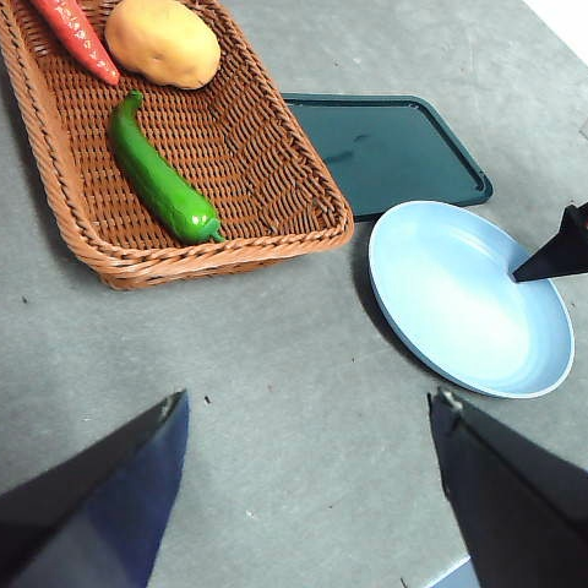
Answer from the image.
Q1. To drag the basket at pixel (58, 161) toward the middle of the image, which side of it do you hold, right or left?
A1. right

Q2. Which of the gripper's sides, right or left, faces the pepper at pixel (163, 183) from the wrist camera's view?
A2. left

